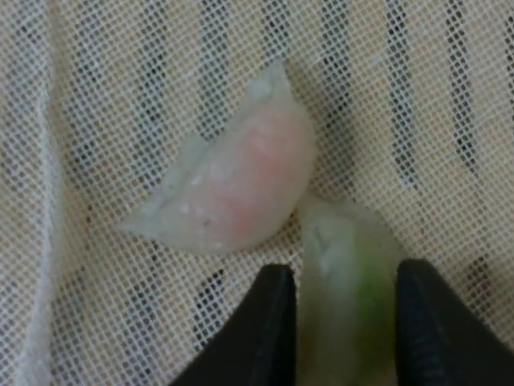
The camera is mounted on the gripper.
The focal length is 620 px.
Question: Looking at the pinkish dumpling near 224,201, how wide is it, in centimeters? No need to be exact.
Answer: 4 cm

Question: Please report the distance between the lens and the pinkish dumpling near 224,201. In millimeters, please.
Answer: 126 mm

